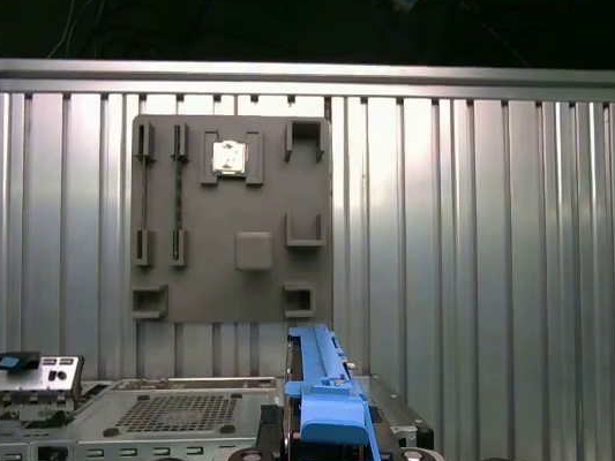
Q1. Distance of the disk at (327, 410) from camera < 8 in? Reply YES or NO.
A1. YES.

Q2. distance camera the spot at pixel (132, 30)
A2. ~1333 mm.

